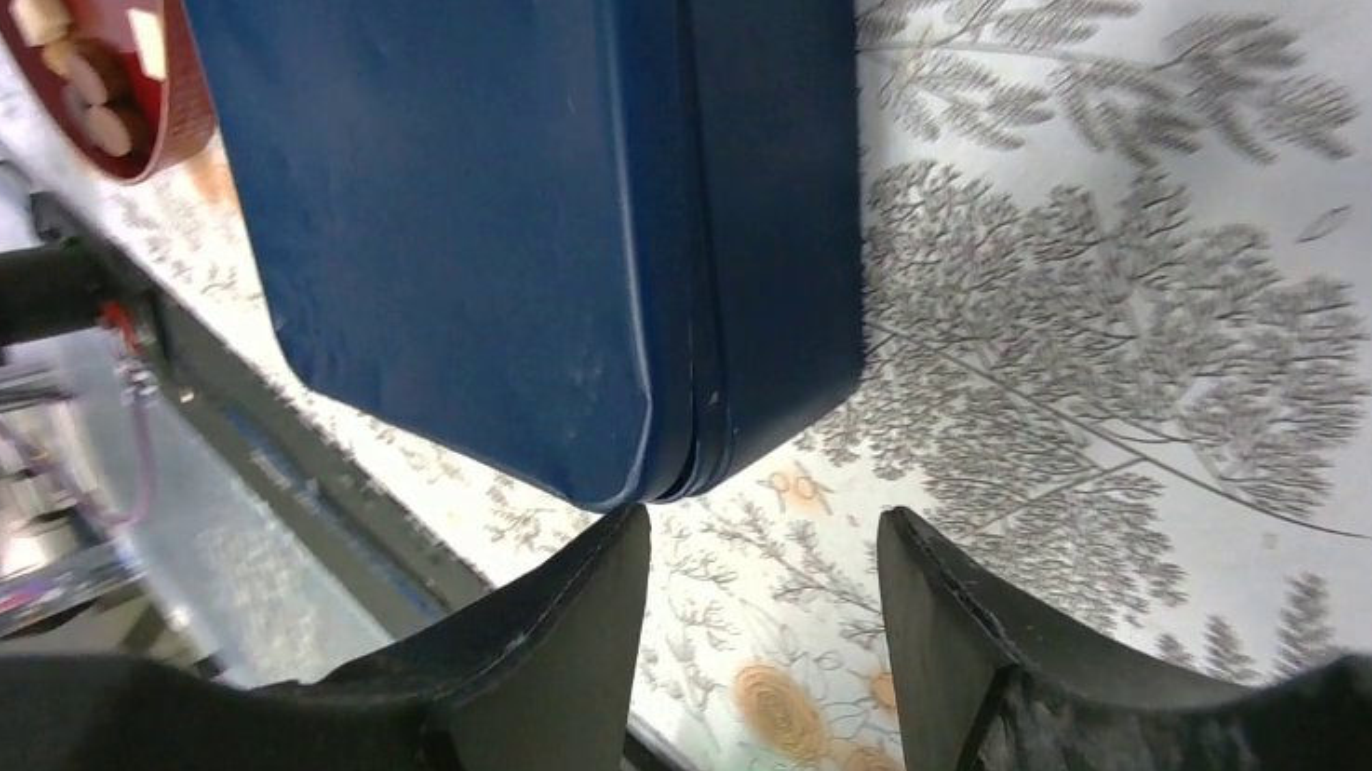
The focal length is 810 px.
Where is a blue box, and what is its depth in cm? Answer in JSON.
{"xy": [542, 146], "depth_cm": 14.4}
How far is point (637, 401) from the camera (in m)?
0.147
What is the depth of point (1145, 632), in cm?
18.0
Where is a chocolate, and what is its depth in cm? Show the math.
Location: (94, 66)
Edges: (73, 46), (121, 98)
Span in pixels = sqrt((121 - 73)^2 + (98 - 46)^2) = 71 px
Actual span ≈ 3.7 cm
Distance = focal length * actual span / span in pixels = 810 * 3.7 / 71 = 42.2 cm
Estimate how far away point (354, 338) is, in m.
0.221
